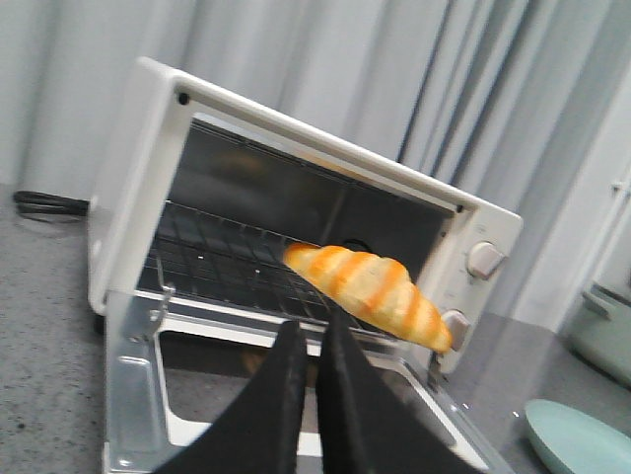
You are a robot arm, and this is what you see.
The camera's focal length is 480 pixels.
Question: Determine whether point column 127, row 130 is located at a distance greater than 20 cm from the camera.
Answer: Yes.

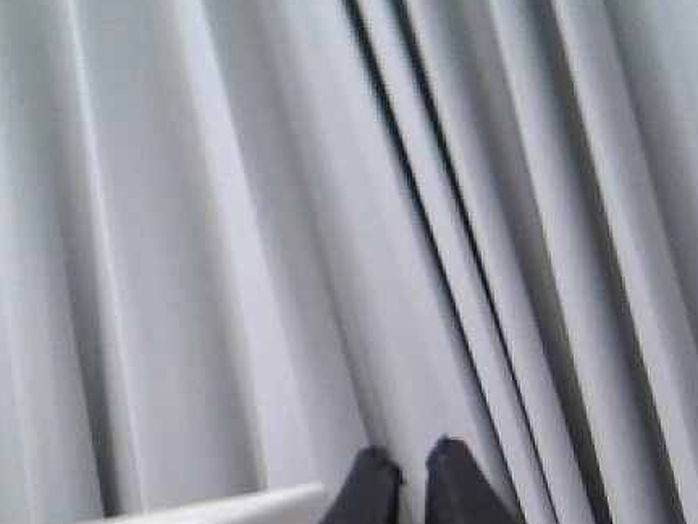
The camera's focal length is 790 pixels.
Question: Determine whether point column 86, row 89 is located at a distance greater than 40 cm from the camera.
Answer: Yes.

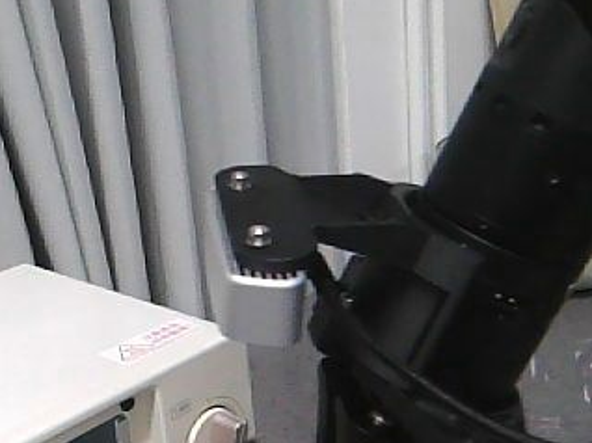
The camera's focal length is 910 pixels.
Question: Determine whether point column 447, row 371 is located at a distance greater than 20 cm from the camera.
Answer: Yes.

